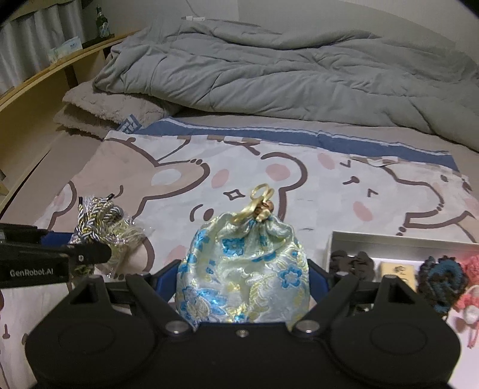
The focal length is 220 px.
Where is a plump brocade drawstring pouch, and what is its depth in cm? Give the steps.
Pixel: (243, 270)
Edge pixels: (186, 257), (305, 255)
Span in the image = sqrt((305 - 186)**2 + (257 - 255)**2) = 119 px
Actual span ~ 6.5 cm
Depth = focal length * actual span / span in the image = 220 * 6.5 / 119 = 12.0 cm
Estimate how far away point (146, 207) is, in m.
0.388
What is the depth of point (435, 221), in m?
0.298
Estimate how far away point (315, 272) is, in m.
0.110
